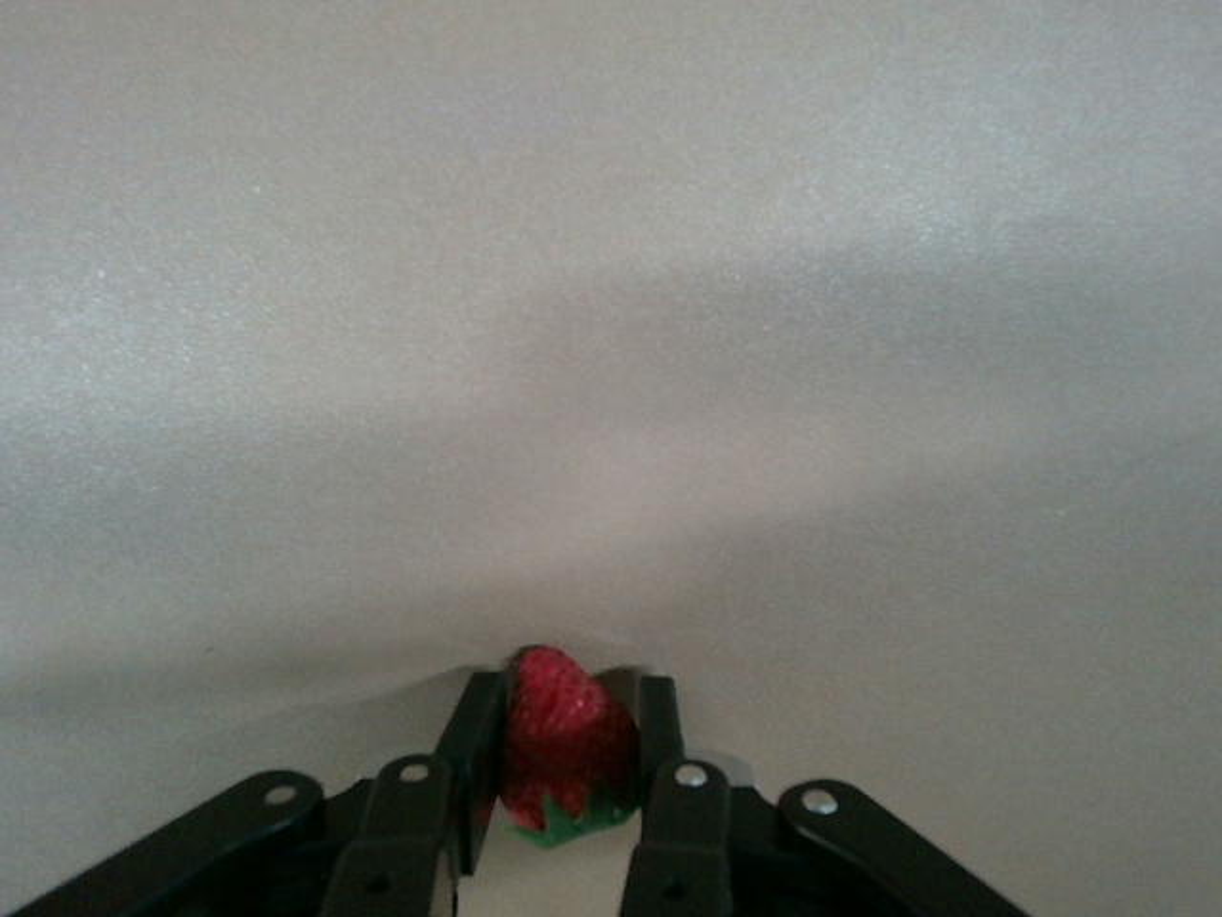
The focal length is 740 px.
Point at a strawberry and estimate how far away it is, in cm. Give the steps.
Position in the image: (569, 736)
Edge pixels: (565, 841), (576, 663)
Span in pixels = sqrt((576 - 565)**2 + (841 - 663)**2) = 178 px
Physical span ~ 3.3 cm
Depth = focal length * physical span / span in pixels = 740 * 3.3 / 178 = 13.7 cm
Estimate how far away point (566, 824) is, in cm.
13.8
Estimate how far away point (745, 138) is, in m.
0.14
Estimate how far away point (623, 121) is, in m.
0.14
